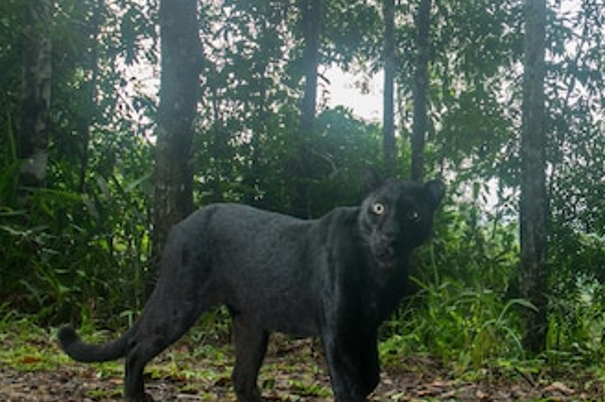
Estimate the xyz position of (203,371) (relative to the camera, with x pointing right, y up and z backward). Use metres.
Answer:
(-0.65, -1.13, -6.27)

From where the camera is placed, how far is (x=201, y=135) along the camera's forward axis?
34.3 feet

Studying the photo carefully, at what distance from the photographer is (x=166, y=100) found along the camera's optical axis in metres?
7.50

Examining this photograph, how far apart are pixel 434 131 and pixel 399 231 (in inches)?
266

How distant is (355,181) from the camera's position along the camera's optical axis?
994 cm

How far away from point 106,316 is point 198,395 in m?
2.88

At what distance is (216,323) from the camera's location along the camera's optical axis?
303 inches

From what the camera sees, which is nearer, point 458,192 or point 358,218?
point 358,218

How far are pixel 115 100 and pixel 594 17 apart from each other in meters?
5.34

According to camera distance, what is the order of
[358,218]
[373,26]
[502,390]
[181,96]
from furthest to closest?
[373,26] → [181,96] → [502,390] → [358,218]

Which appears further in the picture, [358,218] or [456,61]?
[456,61]

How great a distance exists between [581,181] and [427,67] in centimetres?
212

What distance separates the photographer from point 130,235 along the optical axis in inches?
330

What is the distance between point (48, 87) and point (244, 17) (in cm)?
271

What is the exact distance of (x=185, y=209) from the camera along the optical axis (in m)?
7.54

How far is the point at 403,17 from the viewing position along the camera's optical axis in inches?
438

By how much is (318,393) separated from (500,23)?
5.20m

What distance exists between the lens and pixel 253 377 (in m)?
4.71

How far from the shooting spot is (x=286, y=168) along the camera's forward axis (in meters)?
10.1

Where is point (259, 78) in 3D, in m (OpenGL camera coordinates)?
(-0.48, 1.39, -10.92)

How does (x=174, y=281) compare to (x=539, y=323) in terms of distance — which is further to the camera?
(x=539, y=323)

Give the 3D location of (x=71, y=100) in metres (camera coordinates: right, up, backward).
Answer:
(-2.47, 1.07, -10.44)

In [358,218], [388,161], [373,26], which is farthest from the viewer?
[373,26]
